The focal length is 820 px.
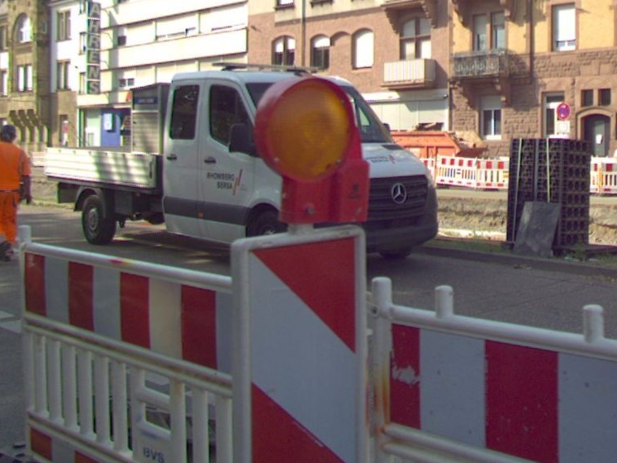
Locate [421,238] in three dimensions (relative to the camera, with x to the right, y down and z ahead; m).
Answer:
(1.22, 0.08, 8.80)

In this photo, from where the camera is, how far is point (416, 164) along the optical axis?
29.7ft

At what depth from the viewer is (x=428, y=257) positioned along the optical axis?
10005mm

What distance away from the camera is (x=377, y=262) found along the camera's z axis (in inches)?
386

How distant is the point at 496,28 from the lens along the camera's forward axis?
32.8 metres

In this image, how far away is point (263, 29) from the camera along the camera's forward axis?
44.4 m

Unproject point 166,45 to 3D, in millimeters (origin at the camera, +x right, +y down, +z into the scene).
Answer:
(-8589, -11106, 51602)

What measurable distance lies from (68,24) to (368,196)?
58.4 m

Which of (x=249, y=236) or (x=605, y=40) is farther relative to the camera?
(x=605, y=40)

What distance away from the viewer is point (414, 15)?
36245mm

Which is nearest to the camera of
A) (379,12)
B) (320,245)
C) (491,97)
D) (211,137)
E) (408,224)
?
(320,245)

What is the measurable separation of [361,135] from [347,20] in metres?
31.3

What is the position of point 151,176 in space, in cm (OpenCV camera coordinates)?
(-190, -68, 1063)

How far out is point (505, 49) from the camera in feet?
120

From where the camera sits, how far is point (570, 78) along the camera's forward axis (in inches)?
1193

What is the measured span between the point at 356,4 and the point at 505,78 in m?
9.99

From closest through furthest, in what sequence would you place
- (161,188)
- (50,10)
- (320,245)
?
(320,245), (161,188), (50,10)

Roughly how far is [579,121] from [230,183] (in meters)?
23.9

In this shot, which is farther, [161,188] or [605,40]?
[605,40]

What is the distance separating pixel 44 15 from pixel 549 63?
145 feet

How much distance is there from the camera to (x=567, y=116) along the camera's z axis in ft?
92.1

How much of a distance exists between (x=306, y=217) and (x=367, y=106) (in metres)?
2.26
